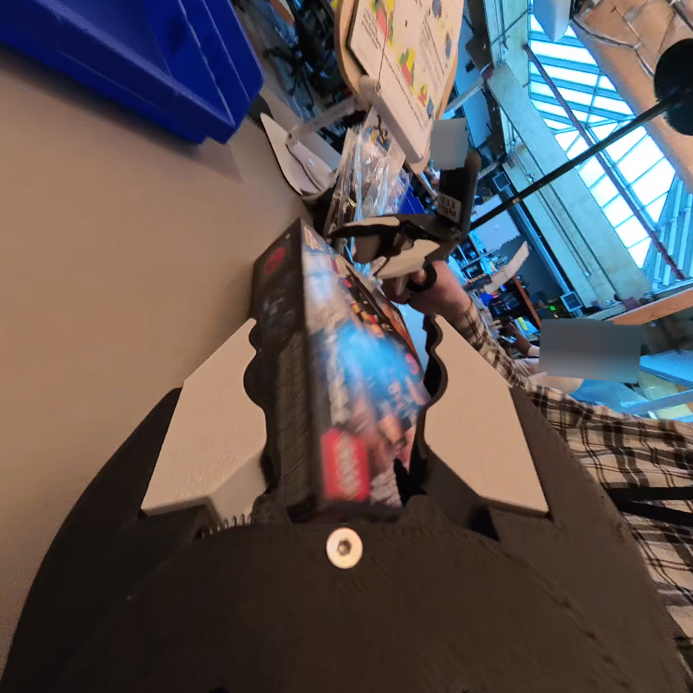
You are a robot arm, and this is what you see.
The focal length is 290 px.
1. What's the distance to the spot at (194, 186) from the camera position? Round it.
0.29 metres
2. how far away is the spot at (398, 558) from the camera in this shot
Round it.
0.05 metres
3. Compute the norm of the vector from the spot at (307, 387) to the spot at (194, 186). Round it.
0.26 metres
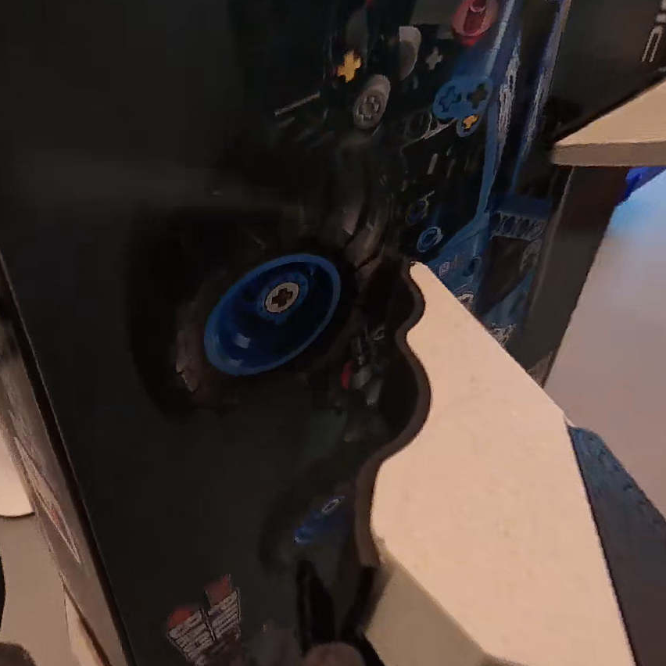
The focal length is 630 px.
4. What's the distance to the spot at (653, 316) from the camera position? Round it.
0.50 metres
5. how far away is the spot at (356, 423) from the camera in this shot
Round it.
0.17 metres
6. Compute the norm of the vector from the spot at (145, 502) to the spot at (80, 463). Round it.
0.02 metres
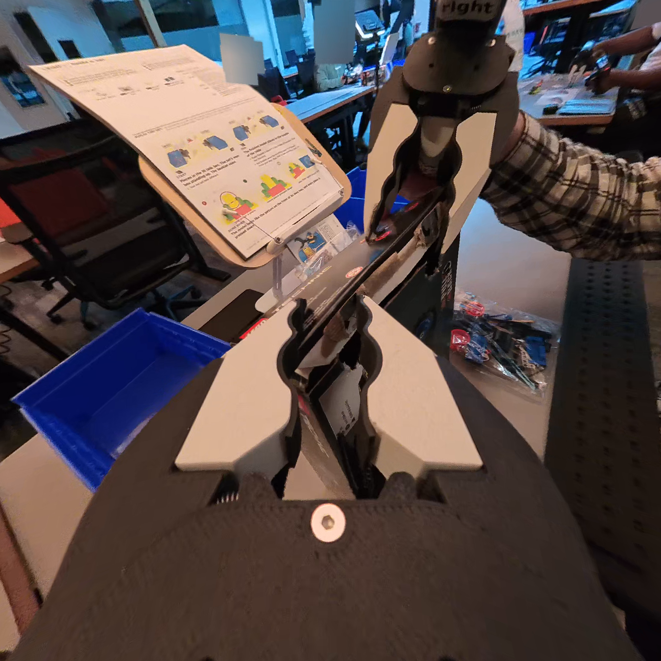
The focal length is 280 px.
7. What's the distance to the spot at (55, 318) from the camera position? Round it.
2.06 metres
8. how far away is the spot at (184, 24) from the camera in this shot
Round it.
4.84 metres
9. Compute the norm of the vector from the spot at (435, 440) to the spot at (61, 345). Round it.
2.55 metres
